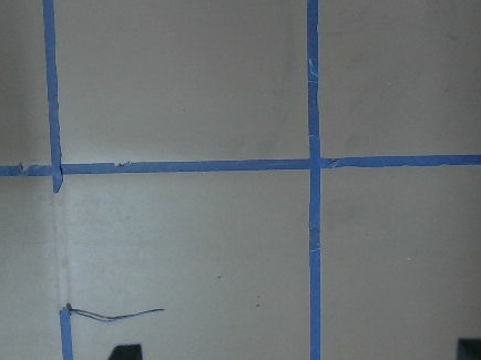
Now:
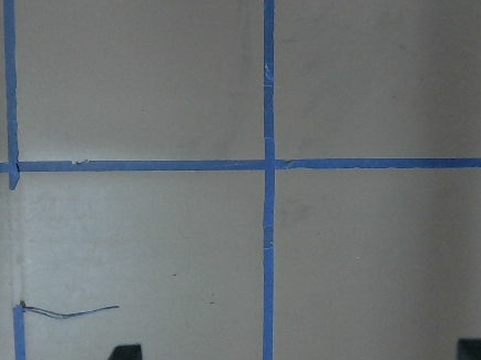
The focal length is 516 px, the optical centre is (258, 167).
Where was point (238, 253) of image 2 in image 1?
[284, 254]
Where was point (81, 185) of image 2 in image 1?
[124, 187]
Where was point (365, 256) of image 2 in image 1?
[416, 257]
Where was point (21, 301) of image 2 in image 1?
[67, 304]
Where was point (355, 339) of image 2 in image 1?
[406, 343]
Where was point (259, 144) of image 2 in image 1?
[304, 142]
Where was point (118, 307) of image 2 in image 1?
[162, 310]
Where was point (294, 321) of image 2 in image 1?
[342, 324]
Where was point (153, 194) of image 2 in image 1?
[196, 195]
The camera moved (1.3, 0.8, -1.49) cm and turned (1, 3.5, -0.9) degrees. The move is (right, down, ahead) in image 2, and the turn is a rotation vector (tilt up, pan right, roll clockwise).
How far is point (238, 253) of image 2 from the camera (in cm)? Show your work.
In image 1: (284, 254)
Lens distortion: small
With the camera's turn undone = (284, 254) rotated by (-1, -3.5, 0.9) degrees = (251, 263)
Parallax in x = 251 − 238 = 13 px
Pixels from centre = 251 − 258 = -7 px
Depth = (focal length × move right − pixels from centre × move ahead) / parallax = (516 × 1.3 − (-7) × (-1.49)) / 13 = (670.8 − 10.43) / 13 = 660.37 / 13 = 50.8 cm
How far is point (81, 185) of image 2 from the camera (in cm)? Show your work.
In image 1: (124, 187)
Lens distortion: small
With the camera's turn undone = (124, 187) rotated by (-1, -3.5, 0.9) degrees = (89, 194)
Parallax in y = 194 − 185 = 9 px, too small to triangulate
Depth by eye ≈ 49.9 cm
